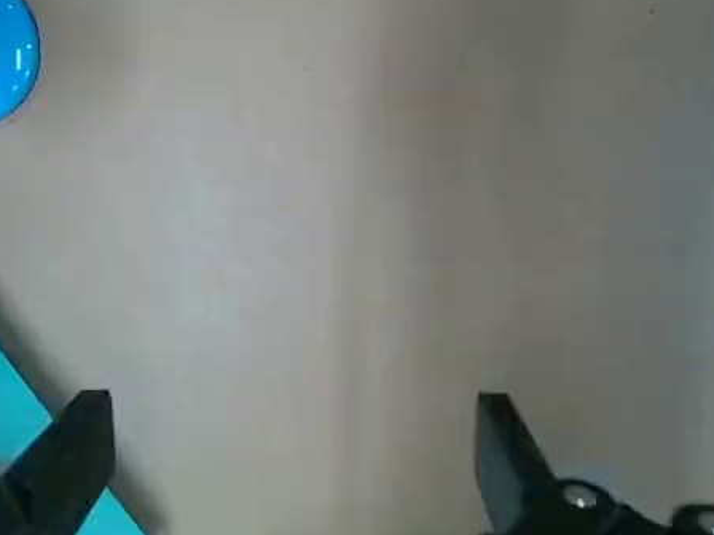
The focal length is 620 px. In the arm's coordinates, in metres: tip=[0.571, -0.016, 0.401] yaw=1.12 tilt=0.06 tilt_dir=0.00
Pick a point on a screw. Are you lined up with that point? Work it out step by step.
Screw: at (713, 523)
Where the gripper would land: (318, 177)
Gap right in the image ≈ 0.062 m
Gap up in the image ≈ 0.016 m, after correcting for the viewing angle (in raw pixels, the point is below the landing spot)
Image right, in the arm's axes = (cos(yaw), sin(yaw)) = (cos(1.12), sin(1.12)) = (0.436, 0.900)
Image up, in the arm's axes = (-sin(yaw), cos(yaw)) = (-0.900, 0.436)
Move = gap right · image right + gap up · image up = 0.062 · (0.436, 0.900) + 0.016 · (-0.900, 0.436) = (0.013, 0.063) m
Goal = tip + move = (0.571, -0.016) + (0.013, 0.063) = (0.584, 0.047) m
Distance to move = √(0.013² + 0.063²) = 0.064 m
Lined up (within 0.02 m)? 0.064 ≥ 0.02, so no
